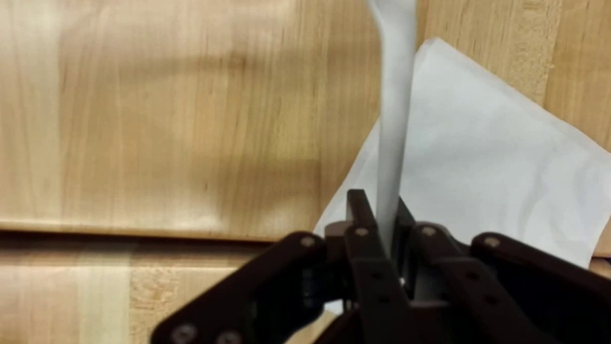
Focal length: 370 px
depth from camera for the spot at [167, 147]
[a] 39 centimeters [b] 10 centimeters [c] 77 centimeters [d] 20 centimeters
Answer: [d]
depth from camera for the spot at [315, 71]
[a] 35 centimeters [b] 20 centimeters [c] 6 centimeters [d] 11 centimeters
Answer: [b]
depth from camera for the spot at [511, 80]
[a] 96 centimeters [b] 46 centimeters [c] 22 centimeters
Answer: [c]
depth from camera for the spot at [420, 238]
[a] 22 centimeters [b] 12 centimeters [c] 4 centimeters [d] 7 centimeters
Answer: [b]
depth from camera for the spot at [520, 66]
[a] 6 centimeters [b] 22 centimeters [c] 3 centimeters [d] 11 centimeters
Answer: [b]
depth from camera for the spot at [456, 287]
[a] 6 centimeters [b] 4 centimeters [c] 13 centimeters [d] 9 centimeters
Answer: [d]
